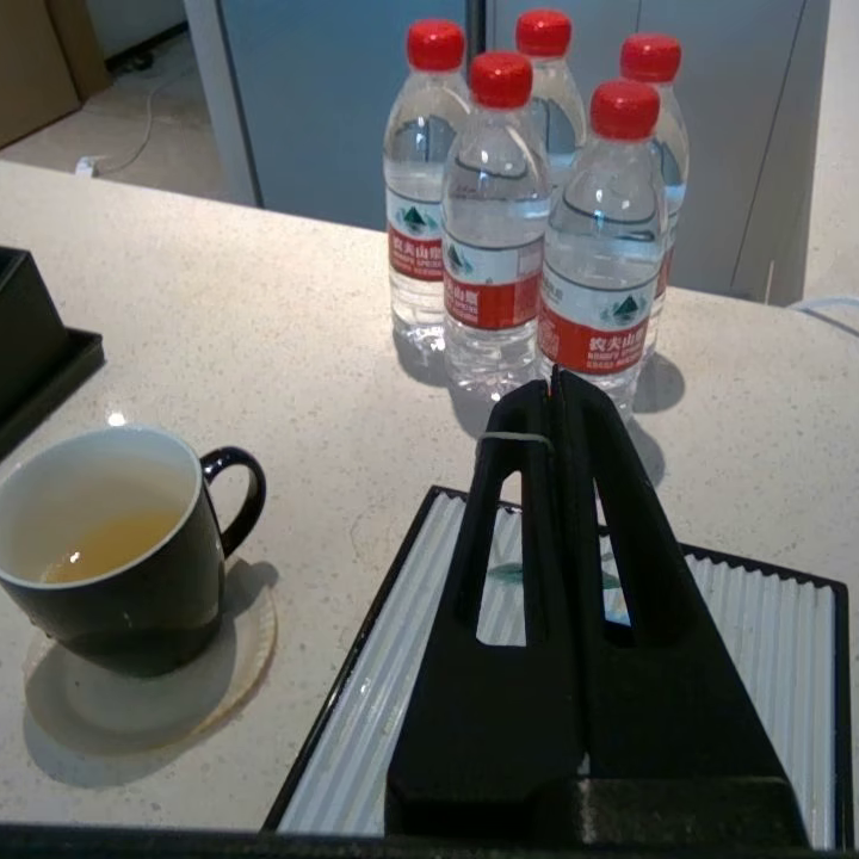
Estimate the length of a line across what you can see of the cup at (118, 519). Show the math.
True size ≈ 10.1 cm
Endpoints: (71, 650), (151, 429)
Size in the image = sqrt((151 - 71)^2 + (650 - 429)^2) = 235 px
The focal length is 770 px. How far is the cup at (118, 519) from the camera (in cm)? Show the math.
Distance from the camera = focal length * true size / size in the image = 770 * 10.1 / 235 = 33.1 cm
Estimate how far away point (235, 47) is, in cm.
169.6
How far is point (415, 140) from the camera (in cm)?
44.2
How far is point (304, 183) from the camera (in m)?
1.85
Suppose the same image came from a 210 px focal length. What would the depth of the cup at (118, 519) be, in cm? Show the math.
Distance from the camera = focal length * true size / size in the image = 210 * 10.1 / 235 = 9.0 cm
